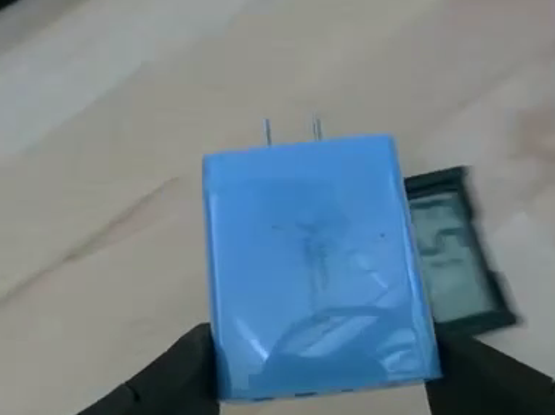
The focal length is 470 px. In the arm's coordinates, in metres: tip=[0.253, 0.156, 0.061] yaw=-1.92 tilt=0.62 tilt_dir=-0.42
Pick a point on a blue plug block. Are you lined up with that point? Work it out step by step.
Blue plug block: pixel (316, 267)
Spot straight below the gripper: (319, 339)
Gap right in the picture ≈ -0.003 m
Gap up in the picture ≈ 0.013 m
Picture right, in the arm's axes = (cos(yaw), sin(yaw)) = (cos(-1.92), sin(-1.92)) = (-0.342, -0.940)
Picture up, in the arm's axes = (-sin(yaw), cos(yaw)) = (0.940, -0.342)
Move = gap right × picture right + gap up × picture up = -0.003 × (-0.342, -0.940) + 0.013 × (0.940, -0.342) = (0.013, -0.002) m
Goal = tip + move = (0.253, 0.156) + (0.013, -0.002) = (0.266, 0.154) m
Length of the move = √(0.013² + (-0.002)²) = 0.013 m
Lined up (within 0.02 m)? 0.013 < 0.02, so yes
